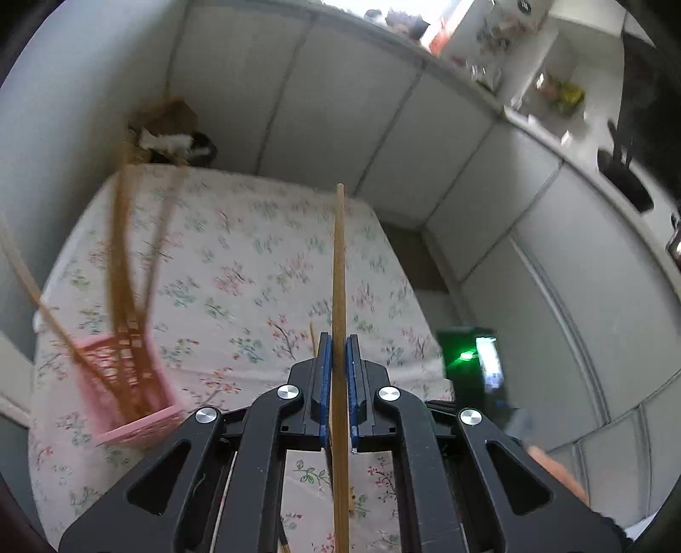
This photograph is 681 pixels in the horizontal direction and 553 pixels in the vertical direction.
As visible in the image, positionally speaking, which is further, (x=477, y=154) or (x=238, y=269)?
(x=477, y=154)

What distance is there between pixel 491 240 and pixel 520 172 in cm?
28.1

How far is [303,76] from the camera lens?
24.82 inches

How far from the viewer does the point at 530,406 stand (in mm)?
581

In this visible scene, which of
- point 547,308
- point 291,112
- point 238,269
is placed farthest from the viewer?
point 291,112

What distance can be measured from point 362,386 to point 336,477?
0.061m

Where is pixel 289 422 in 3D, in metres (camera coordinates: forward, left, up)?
(0.069, 0.015, -0.042)

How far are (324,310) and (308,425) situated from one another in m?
0.294

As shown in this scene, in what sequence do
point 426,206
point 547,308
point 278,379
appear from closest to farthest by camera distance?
point 278,379 → point 547,308 → point 426,206

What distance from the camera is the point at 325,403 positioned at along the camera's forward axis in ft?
0.253

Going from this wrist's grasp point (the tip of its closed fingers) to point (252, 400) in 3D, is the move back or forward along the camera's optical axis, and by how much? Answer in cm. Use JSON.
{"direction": "forward", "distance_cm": 11.4}

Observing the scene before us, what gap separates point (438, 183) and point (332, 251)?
0.813m

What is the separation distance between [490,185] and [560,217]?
333mm

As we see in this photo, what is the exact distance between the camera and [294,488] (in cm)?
19.5

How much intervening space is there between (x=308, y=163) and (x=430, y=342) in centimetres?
76.0

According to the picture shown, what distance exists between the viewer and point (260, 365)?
27.4 centimetres

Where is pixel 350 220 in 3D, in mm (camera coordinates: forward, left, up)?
(524, -18, 119)

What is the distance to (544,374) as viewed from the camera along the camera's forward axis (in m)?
0.574

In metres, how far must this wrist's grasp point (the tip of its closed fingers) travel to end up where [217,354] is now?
0.193

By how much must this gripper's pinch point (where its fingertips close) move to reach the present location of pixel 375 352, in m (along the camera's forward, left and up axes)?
(0.219, -0.047, -0.066)

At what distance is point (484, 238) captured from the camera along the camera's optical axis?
878 millimetres

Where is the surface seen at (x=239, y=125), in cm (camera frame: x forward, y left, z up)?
(71.6, 33.8, 51.1)

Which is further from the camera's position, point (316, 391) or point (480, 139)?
point (480, 139)

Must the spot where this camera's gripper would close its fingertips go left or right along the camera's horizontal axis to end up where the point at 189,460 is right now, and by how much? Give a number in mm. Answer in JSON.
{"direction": "left", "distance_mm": 39}

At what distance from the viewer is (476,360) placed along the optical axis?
0.156 meters

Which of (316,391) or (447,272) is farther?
(447,272)

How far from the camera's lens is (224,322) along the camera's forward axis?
11.31 inches
